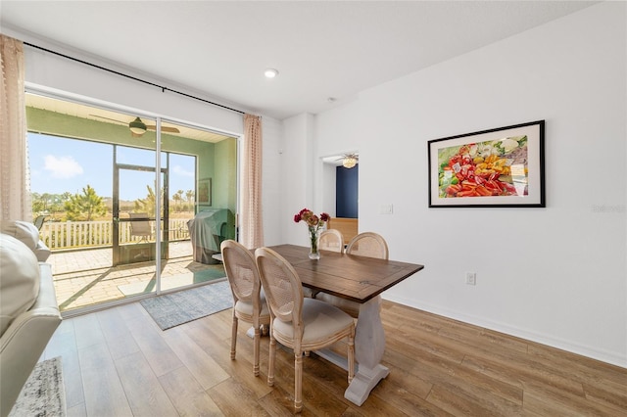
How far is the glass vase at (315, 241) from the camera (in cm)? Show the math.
Endpoints: (314, 226), (314, 259)
Physical size ≈ 29.1 cm
Size in pixels = 259 - 226 = 33 px
Focal length ≈ 250 px
Depth = focal length * physical size / size in pixels = 250 * 29.1 / 33 = 220.5 cm
